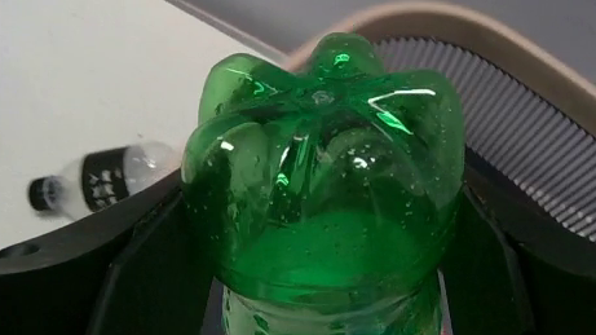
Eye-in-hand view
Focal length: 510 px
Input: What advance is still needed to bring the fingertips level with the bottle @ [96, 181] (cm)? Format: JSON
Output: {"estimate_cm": 15.3}
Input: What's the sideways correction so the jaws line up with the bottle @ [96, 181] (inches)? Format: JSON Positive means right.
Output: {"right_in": -9.0}
